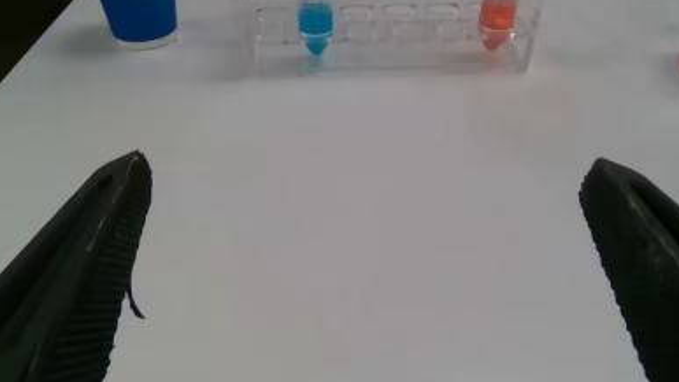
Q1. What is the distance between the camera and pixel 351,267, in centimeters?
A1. 31

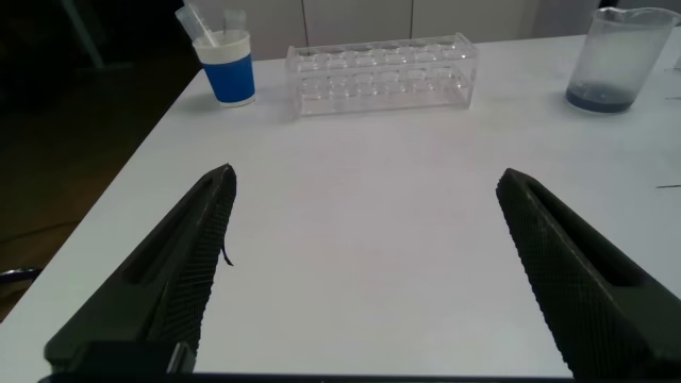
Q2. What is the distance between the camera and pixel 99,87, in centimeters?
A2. 265

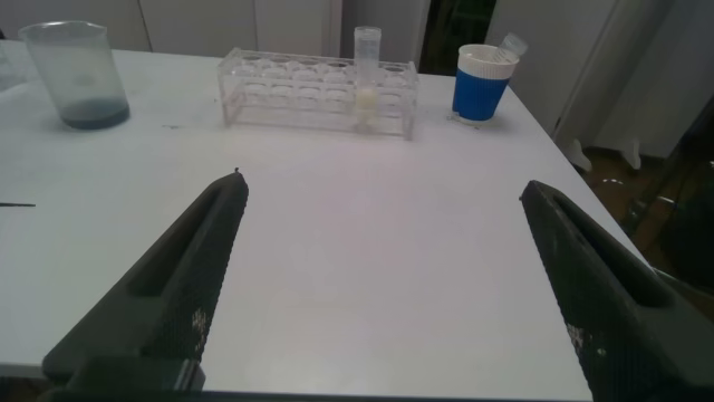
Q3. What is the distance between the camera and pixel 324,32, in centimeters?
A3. 103

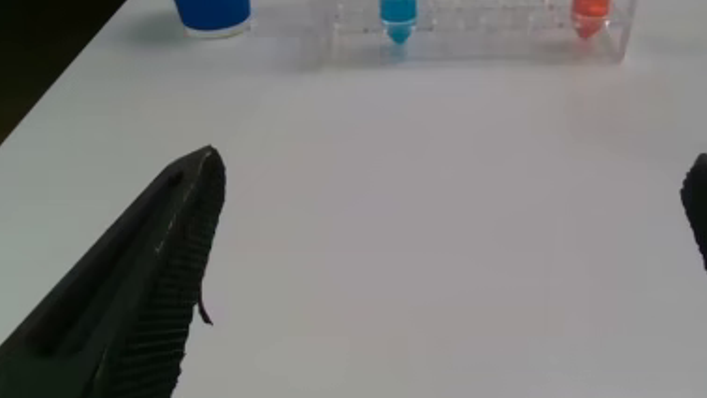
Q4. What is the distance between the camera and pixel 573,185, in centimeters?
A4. 34

